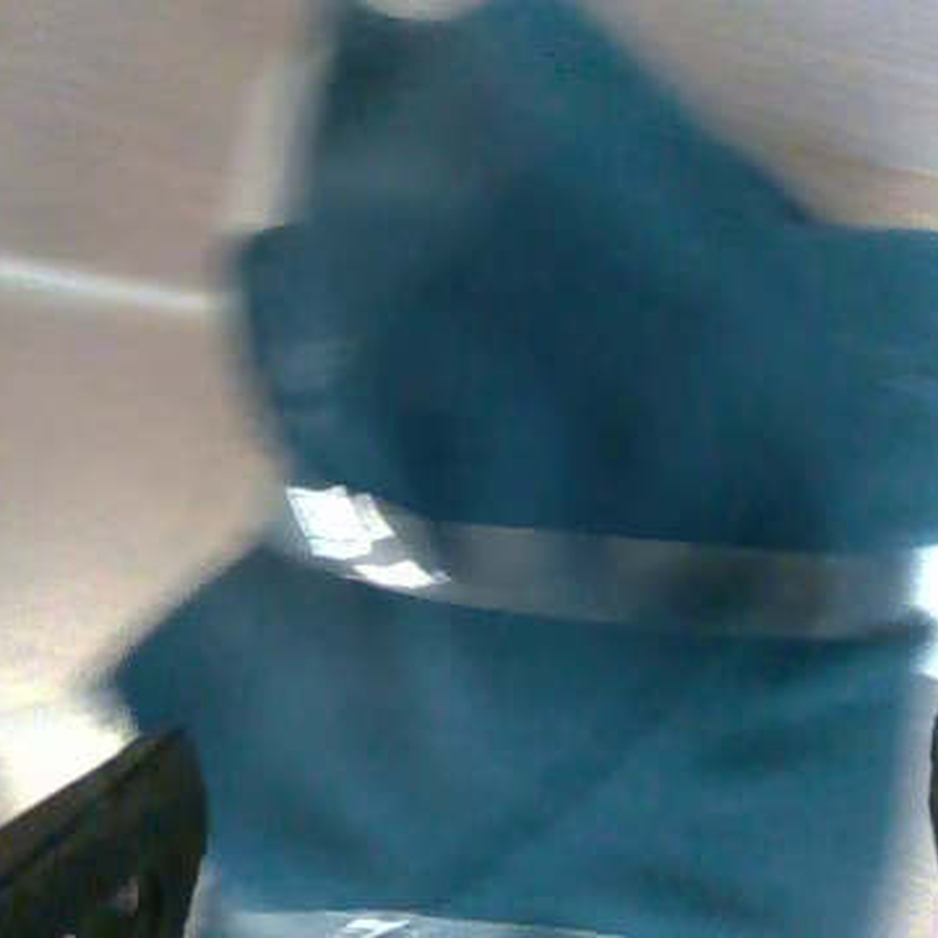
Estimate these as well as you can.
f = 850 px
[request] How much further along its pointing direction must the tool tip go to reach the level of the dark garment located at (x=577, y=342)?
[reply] 3.8 inches
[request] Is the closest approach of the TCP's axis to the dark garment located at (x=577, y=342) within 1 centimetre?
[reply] No
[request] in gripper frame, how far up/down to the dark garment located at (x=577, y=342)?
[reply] 0.9 inches up
